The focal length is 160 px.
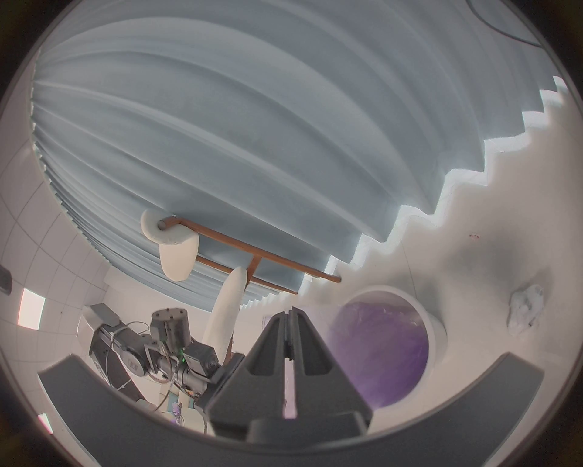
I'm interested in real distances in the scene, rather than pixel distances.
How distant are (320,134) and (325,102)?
7.7 centimetres

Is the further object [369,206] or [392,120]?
[369,206]

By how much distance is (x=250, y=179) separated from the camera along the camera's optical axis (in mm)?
448

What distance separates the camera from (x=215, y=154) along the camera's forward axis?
1.320 feet

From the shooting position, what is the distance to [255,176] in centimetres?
44.8

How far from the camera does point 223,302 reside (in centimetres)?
40.6

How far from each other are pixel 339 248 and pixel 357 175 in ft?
0.987

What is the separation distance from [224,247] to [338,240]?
49.4 centimetres

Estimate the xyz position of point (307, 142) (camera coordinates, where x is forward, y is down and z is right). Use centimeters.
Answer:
(34.6, -22.2, 4.0)

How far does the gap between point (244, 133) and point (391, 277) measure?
582 millimetres

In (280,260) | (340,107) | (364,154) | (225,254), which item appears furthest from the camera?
(225,254)

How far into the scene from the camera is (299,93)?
25.4 centimetres

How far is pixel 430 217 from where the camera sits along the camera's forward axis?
1.292ft

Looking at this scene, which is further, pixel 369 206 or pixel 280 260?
pixel 280 260

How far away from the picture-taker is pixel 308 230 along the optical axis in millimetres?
565

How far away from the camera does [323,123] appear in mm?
305

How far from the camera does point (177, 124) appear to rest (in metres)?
0.292

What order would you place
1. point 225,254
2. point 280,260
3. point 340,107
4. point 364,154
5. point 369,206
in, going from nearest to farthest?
1. point 340,107
2. point 364,154
3. point 369,206
4. point 280,260
5. point 225,254

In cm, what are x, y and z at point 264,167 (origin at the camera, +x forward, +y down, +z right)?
(37.2, -16.6, -6.4)

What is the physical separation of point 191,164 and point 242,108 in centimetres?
22.6

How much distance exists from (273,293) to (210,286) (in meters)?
0.576

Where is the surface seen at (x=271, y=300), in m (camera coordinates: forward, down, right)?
(1.103, 0.486, -0.139)

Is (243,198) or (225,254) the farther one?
(225,254)
